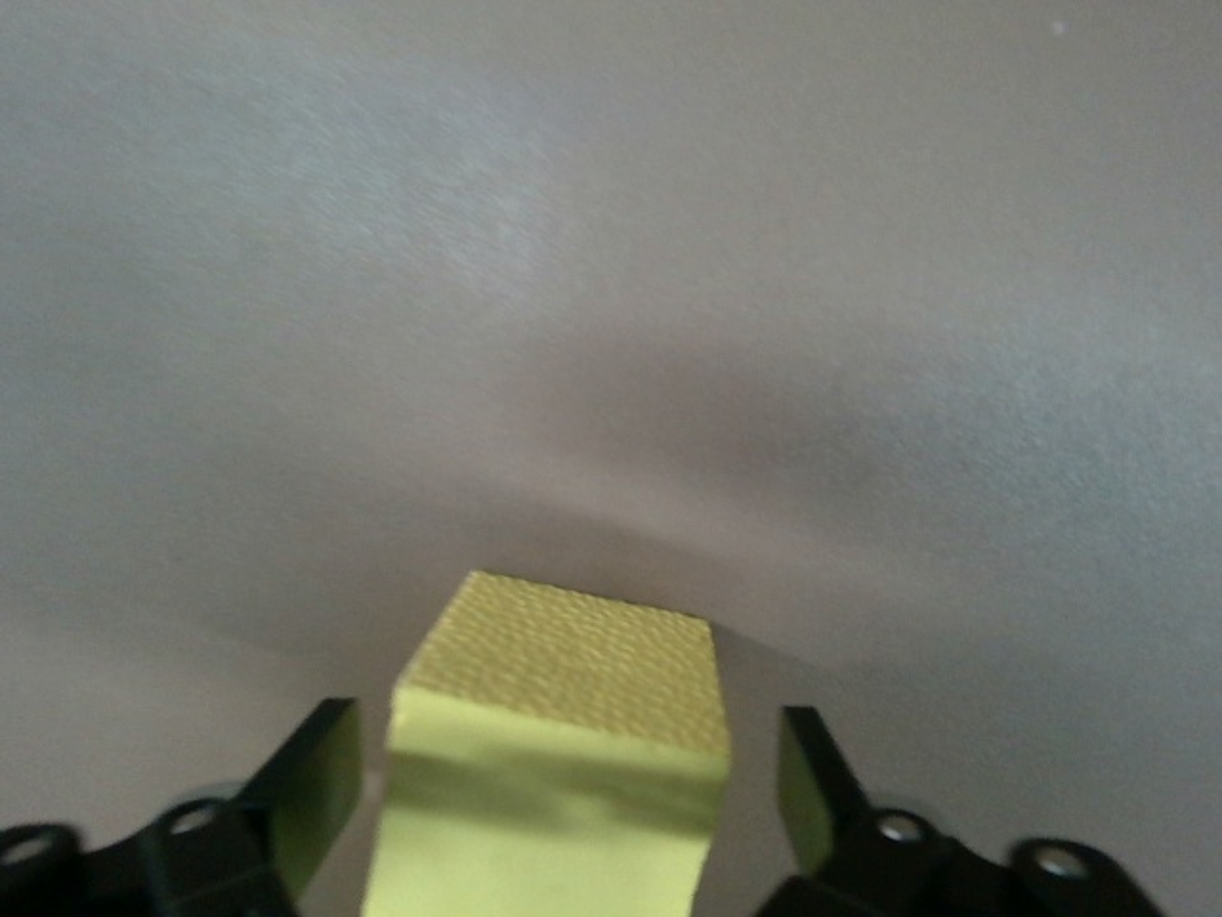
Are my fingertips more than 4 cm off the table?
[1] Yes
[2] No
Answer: 2
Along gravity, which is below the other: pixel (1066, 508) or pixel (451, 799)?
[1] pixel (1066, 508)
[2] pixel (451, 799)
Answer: 1
